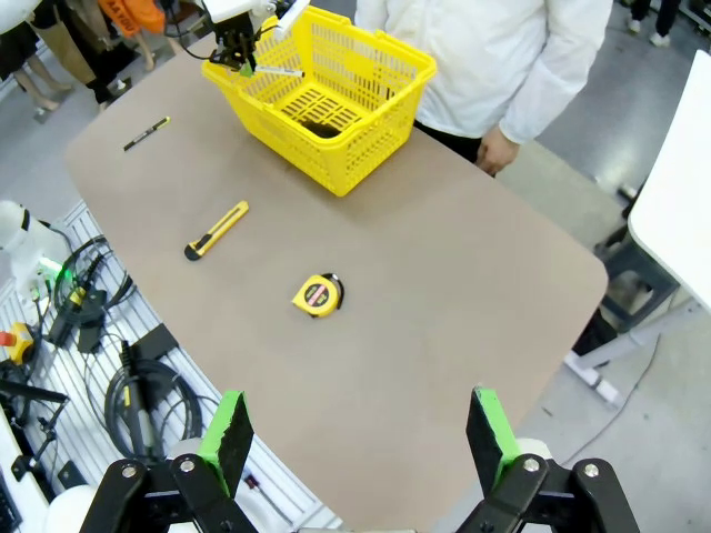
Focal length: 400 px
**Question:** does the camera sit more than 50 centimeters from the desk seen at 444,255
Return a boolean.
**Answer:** True

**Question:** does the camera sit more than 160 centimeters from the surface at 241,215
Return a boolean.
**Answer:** False

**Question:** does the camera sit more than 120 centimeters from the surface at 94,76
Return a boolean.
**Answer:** True

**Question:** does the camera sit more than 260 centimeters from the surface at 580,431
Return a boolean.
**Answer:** False

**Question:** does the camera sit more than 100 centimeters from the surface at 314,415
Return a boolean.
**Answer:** False

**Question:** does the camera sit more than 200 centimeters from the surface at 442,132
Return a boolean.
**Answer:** False

